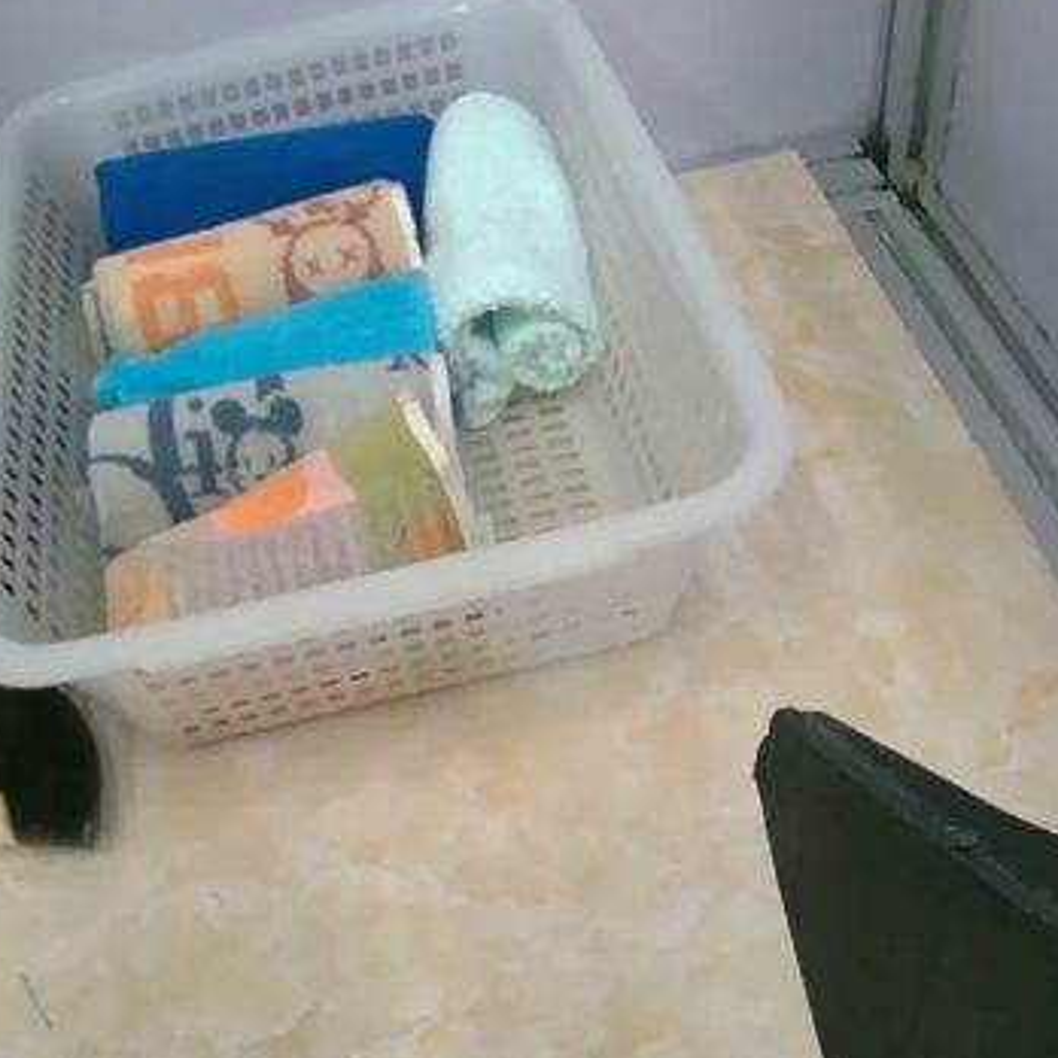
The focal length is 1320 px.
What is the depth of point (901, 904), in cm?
11.0
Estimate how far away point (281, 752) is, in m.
0.47
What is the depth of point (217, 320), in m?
0.54
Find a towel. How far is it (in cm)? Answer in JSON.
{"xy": [515, 302], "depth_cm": 50.8}
